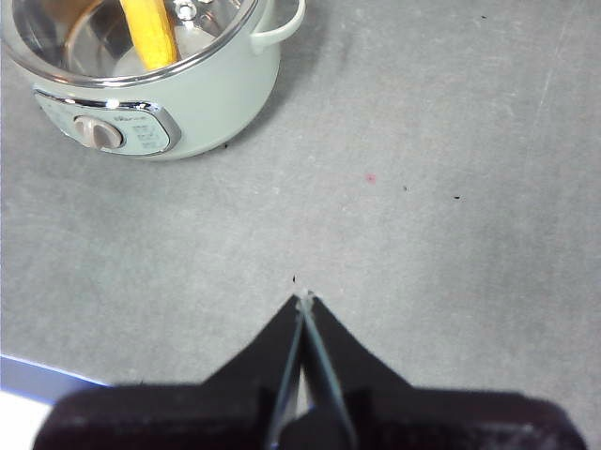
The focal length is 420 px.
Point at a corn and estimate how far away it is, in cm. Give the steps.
Position in the image: (149, 33)
Opposite edges: (130, 37), (171, 25)
Size in the image = sqrt((171 - 130)^2 + (37 - 25)^2) = 43 px
Real size: about 4.1 cm
Distance from the camera = focal length * real size / size in the image = 420 * 4.1 / 43 = 40.0 cm
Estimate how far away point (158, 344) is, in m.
0.385
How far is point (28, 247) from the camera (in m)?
0.416
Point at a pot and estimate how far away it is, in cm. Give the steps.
Position in the image: (188, 103)
Opposite edges: (28, 80), (275, 80)
Size in the image = 275 - 28 = 247 px
Real size: about 21.4 cm
Distance from the camera = focal length * real size / size in the image = 420 * 21.4 / 247 = 36.4 cm
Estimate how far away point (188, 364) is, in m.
0.379
